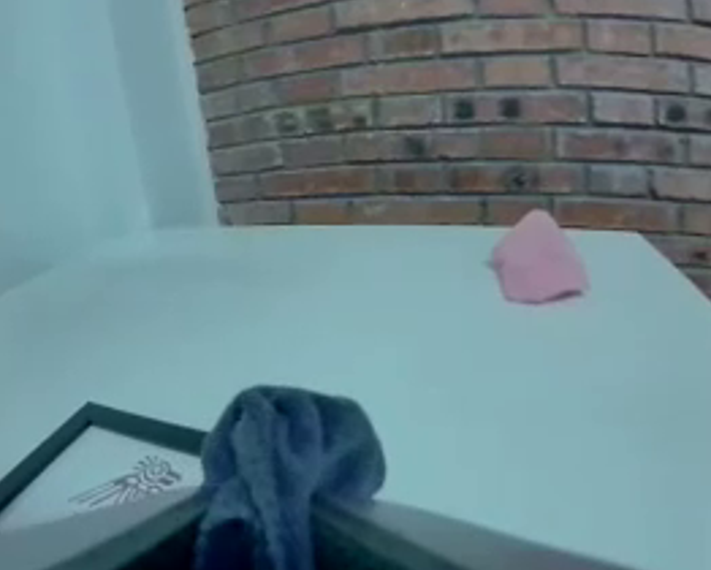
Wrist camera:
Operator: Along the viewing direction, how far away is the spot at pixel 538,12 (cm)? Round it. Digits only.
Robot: 60
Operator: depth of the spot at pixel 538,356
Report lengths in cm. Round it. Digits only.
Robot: 28
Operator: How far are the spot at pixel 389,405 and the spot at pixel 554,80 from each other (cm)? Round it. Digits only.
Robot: 66
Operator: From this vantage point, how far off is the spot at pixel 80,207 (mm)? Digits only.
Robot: 652
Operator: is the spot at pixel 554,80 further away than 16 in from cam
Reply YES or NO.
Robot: YES
